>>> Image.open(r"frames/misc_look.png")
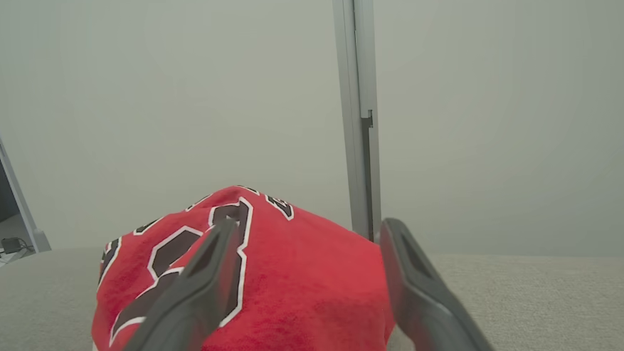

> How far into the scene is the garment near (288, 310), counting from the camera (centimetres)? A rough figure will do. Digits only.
19
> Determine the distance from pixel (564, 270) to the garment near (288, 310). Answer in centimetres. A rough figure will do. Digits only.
32
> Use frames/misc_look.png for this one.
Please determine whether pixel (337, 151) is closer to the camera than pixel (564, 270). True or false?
false
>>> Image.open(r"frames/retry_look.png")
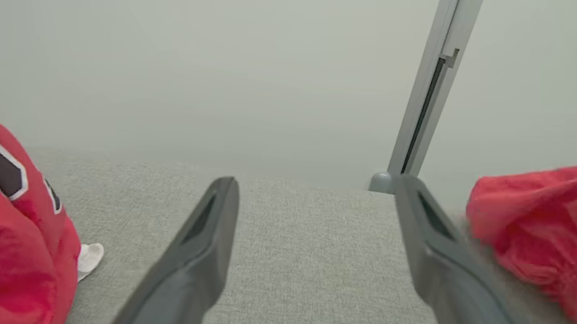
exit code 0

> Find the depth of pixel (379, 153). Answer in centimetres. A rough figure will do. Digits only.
75
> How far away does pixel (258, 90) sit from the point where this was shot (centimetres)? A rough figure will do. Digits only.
71
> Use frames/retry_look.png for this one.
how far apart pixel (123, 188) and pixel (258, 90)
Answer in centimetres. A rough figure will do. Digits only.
37
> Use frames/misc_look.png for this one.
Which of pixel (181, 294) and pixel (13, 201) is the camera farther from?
pixel (13, 201)
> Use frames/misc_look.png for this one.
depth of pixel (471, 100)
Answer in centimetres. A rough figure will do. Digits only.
62
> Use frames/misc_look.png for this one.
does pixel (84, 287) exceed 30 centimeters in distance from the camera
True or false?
true
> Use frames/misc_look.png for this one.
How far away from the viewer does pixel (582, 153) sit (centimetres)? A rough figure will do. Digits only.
60
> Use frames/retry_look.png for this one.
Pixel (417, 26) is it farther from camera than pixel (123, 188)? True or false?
true
